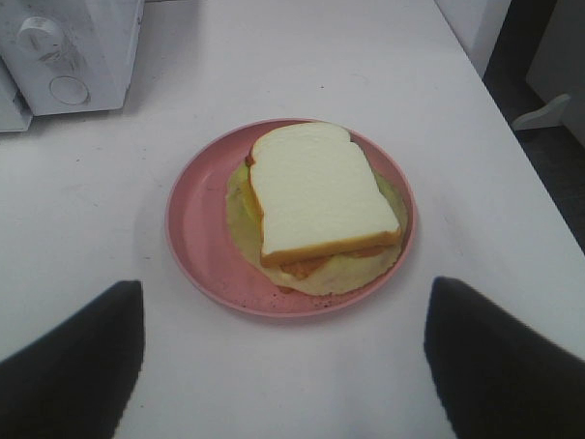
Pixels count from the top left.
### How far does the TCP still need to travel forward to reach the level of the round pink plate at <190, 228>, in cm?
That'd be 28.2 cm.

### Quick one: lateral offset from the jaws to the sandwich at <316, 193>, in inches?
1.2 in to the right or so.

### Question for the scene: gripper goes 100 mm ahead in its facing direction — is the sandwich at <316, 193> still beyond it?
yes

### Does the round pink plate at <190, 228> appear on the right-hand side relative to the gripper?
no

